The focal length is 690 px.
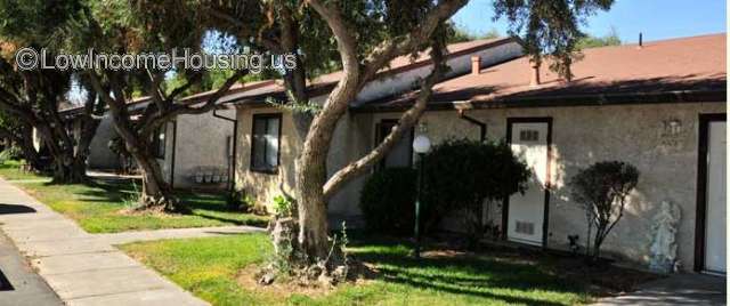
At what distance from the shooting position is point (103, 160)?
114ft

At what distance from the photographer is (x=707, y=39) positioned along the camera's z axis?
1328 cm

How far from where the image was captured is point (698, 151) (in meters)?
9.11

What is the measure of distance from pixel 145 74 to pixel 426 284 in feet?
42.9

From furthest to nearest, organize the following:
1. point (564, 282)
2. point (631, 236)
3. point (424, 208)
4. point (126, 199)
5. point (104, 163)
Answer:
point (104, 163), point (126, 199), point (424, 208), point (631, 236), point (564, 282)

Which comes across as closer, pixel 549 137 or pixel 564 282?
pixel 564 282

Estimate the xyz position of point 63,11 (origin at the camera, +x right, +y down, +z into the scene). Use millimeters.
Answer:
(-5509, -2572, 12594)

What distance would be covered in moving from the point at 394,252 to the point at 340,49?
12.2 ft

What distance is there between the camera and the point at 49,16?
41.6ft

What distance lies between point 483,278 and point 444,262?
1.11 metres

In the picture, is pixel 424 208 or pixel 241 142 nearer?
pixel 424 208

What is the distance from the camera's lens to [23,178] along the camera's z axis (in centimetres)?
2436

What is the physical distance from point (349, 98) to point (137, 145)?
906 centimetres

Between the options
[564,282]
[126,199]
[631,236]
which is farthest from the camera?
[126,199]

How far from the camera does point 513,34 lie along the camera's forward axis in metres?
9.96

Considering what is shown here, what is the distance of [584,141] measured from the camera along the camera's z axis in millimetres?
10500

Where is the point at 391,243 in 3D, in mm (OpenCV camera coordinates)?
(430, 1455, 11062)

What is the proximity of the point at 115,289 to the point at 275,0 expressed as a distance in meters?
3.68

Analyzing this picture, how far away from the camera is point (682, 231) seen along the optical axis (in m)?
9.27

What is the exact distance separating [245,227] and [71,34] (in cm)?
456

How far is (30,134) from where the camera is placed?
96.2 ft

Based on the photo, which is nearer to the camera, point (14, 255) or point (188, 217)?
point (14, 255)

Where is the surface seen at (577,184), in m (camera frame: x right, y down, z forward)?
(2.92, 0.43, 9.47)
